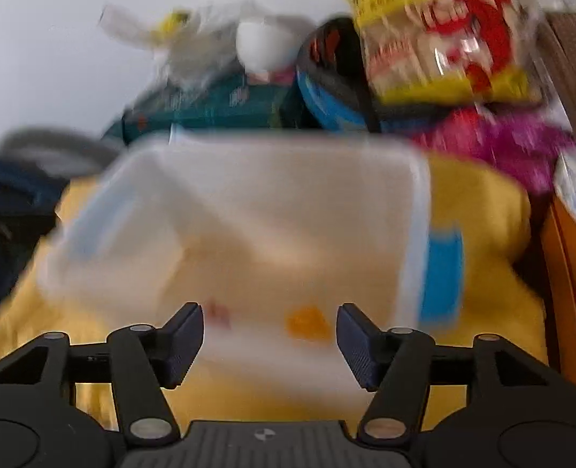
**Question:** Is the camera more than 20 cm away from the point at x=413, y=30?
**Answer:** Yep

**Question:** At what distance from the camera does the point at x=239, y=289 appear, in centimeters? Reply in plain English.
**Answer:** Looks like 39.6 cm.

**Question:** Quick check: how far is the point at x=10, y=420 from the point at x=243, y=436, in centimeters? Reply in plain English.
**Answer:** About 4.0 cm apart.

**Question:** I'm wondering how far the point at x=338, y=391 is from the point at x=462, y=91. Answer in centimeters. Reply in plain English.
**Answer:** I get 33.5 cm.

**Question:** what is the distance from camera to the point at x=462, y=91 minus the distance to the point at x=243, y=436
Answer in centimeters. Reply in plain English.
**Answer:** It's 33.2 cm deeper.

